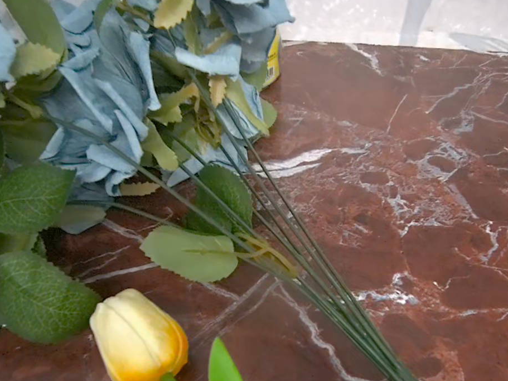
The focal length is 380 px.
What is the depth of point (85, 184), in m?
0.189
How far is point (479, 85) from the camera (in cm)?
34.5
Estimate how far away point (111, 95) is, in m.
0.167
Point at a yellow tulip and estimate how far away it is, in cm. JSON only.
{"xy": [138, 339], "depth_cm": 15.1}
